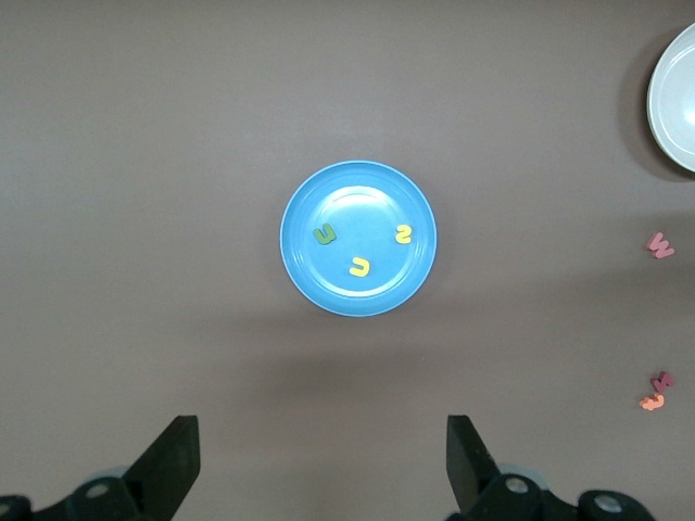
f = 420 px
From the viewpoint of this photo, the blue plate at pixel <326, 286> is 552 mm away.
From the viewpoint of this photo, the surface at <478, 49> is 528 mm away.
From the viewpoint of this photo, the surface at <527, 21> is 525 mm away.
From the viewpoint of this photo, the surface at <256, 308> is 563 mm away.
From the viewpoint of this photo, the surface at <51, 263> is 550 mm away.
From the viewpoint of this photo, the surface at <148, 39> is 519 mm away.
